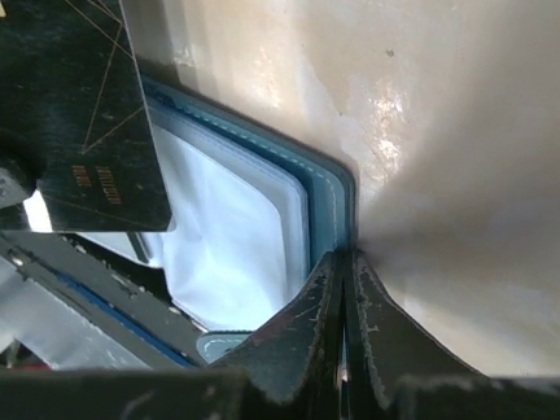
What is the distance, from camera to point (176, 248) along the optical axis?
184mm

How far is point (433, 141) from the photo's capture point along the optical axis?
103mm

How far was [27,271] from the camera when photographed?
452mm

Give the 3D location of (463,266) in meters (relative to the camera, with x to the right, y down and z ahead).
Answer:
(0.041, 0.013, 0.122)

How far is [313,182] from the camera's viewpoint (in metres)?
0.13

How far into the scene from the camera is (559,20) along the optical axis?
0.07 metres

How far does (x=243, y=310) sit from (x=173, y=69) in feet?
0.26

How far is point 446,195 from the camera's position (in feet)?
0.36

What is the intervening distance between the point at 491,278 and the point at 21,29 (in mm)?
112

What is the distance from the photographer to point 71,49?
0.12m

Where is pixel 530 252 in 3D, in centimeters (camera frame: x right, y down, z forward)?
(4.9, 0.8, 10.5)

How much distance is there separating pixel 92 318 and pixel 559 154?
15.04 inches

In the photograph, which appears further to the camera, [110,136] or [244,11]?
[110,136]

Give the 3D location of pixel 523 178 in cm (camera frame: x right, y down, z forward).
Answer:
(4.3, -0.6, 9.4)

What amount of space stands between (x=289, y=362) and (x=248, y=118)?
0.07 metres

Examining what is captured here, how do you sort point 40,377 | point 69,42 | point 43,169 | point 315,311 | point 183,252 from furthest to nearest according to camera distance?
point 183,252 → point 43,169 → point 69,42 → point 315,311 → point 40,377

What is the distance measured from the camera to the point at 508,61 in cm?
8.1

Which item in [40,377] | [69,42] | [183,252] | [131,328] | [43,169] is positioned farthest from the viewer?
[131,328]

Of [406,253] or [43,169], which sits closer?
[406,253]

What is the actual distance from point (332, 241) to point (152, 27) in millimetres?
68

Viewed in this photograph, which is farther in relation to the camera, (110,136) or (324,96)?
(110,136)

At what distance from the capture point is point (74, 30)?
0.12m

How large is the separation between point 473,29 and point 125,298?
29.3cm
